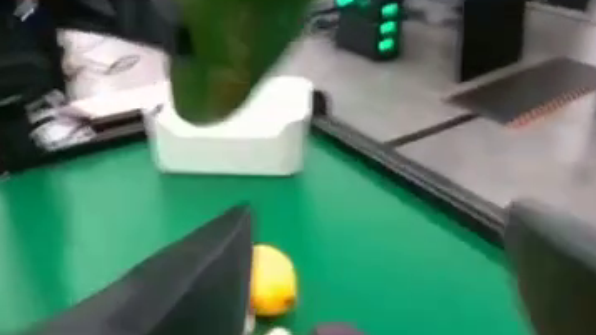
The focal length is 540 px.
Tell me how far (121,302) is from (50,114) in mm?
850

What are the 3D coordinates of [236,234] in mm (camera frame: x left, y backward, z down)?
(10, -91, 11)

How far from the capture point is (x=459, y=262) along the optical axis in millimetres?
559

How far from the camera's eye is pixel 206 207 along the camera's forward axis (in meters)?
0.671

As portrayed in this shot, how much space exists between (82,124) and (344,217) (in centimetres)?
45.9

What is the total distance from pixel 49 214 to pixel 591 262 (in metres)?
0.681

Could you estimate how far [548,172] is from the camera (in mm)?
2313

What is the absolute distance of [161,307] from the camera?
2.62 inches

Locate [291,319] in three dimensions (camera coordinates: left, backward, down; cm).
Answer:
(0.5, -49.4, 13.6)

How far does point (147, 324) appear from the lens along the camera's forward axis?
63 mm

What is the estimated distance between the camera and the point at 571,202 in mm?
2095

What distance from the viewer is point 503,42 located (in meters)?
3.545

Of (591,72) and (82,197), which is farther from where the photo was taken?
(591,72)

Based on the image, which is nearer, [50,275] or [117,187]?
[50,275]

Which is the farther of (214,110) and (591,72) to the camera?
(591,72)

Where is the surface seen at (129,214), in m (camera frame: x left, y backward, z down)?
(0.201, -0.661, 0.055)

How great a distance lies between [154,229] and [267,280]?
0.202 metres

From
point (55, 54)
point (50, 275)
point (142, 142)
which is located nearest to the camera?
point (50, 275)

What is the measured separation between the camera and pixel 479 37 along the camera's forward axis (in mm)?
3452

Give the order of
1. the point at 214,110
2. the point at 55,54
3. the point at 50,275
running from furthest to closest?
the point at 55,54 > the point at 50,275 > the point at 214,110

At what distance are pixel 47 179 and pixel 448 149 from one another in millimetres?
2050

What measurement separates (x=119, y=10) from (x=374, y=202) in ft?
1.636

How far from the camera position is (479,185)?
7.258ft
